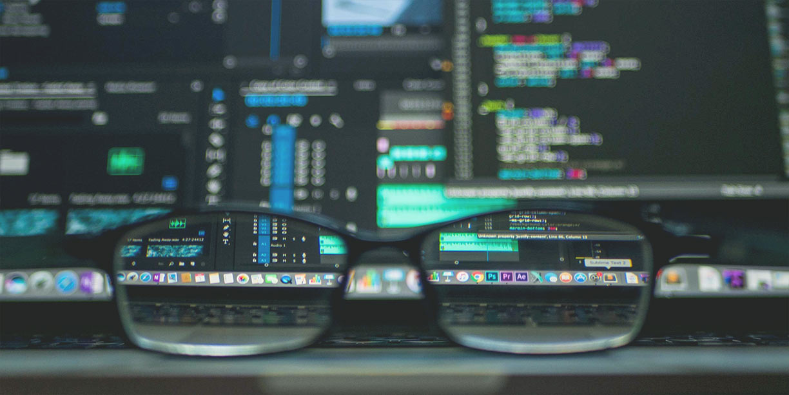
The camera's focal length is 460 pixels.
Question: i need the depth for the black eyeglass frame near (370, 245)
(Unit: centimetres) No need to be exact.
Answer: 11

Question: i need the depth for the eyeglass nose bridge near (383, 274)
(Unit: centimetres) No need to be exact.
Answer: 12

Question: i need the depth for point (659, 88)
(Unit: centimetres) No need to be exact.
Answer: 14

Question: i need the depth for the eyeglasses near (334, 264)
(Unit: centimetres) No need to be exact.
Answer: 11

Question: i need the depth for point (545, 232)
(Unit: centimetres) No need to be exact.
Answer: 11

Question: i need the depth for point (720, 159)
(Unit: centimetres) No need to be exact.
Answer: 13

